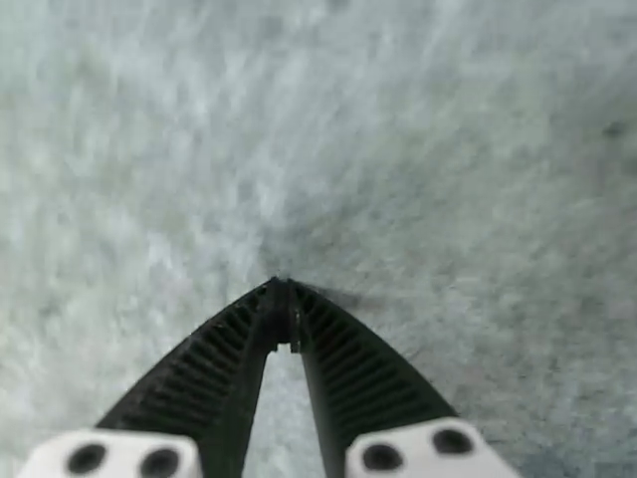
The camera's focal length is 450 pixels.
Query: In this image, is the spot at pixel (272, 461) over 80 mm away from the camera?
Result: yes
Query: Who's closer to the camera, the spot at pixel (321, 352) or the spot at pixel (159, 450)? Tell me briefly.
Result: The spot at pixel (159, 450) is closer.
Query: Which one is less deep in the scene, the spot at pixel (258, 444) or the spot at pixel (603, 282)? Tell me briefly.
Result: The spot at pixel (603, 282), it seems.
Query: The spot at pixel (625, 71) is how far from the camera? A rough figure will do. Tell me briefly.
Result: 83 mm or so.
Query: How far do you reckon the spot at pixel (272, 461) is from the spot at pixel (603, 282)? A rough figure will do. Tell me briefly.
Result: 124 mm or so.
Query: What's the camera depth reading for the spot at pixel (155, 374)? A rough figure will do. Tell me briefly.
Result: 94 mm.
